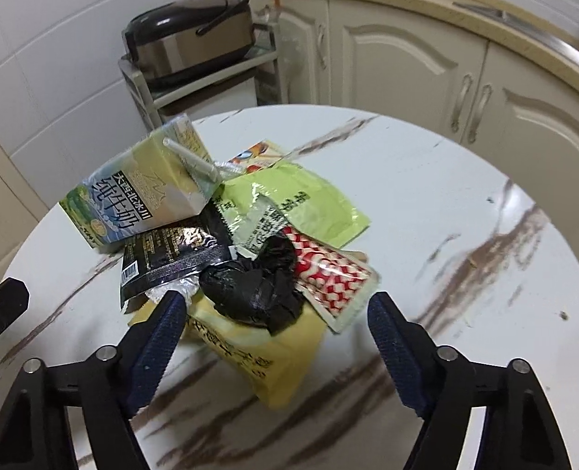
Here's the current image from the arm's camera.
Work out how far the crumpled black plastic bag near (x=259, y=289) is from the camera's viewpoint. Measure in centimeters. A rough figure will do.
It's roughly 13 cm from the lens.
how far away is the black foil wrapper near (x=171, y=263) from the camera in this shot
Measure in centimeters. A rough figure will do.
That's 15 cm.
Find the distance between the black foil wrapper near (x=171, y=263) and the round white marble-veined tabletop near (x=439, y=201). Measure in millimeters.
Somewhere around 196 mm.
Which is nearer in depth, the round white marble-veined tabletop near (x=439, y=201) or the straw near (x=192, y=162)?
The straw is closest.
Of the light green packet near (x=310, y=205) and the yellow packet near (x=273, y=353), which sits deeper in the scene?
The light green packet lies farther out.
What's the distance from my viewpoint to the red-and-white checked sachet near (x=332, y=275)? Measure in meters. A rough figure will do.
The depth is 0.15 m.
